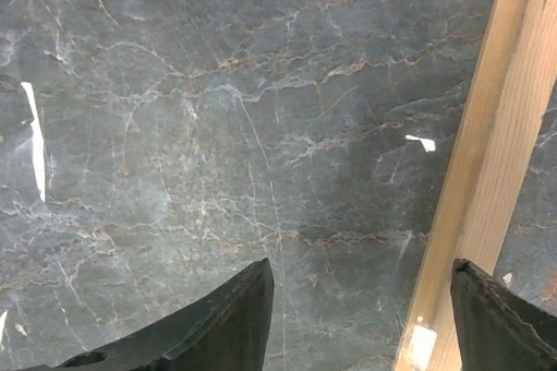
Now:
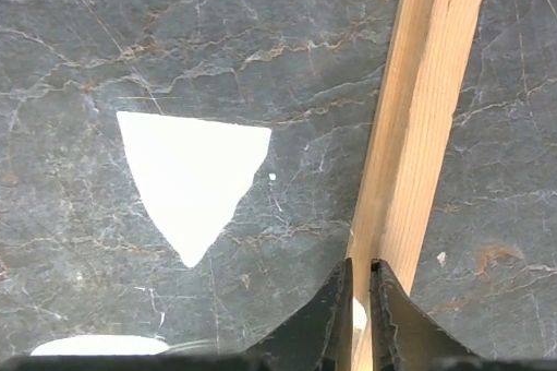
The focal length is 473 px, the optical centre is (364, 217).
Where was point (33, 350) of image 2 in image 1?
[130, 319]
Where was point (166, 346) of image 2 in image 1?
hidden
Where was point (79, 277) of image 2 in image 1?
[170, 260]
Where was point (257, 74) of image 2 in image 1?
[338, 88]
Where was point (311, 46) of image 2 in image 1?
[391, 62]
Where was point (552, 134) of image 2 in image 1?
out of view
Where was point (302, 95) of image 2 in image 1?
[379, 109]
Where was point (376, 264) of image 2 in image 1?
moved
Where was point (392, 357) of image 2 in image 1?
on the gripper
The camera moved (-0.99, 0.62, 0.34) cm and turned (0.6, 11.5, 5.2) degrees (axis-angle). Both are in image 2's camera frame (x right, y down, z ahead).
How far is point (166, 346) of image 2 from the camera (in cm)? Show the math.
Match in image 1: hidden, so can't triangulate
Depth ≈ 16.6 cm
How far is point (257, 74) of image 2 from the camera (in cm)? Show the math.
Match in image 1: (338, 88)
Lens distortion: small
Without the rotation = (338, 88) rotated by (-0.6, -11.5, -5.2) degrees = (229, 96)
Parallax in x = 229 − 257 = -28 px
Pixels from centre = 229 − 364 = -135 px
Depth = (focal length × move right − pixels from centre × move ahead) / parallax = (473 × (-0.99) − (-135) × 0.34) / (-28) = (-468.27 − (-45.9)) / (-28) = -422.37 / (-28) = 15.1 cm
